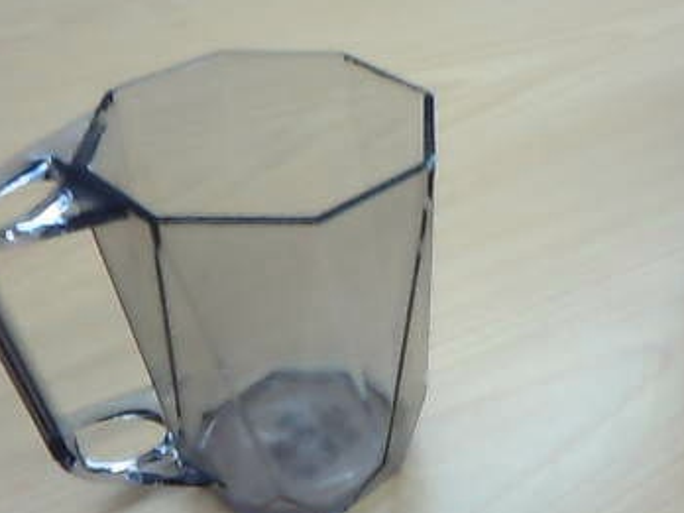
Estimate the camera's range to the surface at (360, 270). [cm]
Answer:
18.8
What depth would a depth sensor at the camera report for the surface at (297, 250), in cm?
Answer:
17.8
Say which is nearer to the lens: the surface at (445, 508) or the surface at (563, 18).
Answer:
surface at (445, 508)
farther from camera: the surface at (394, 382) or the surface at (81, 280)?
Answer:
surface at (81, 280)
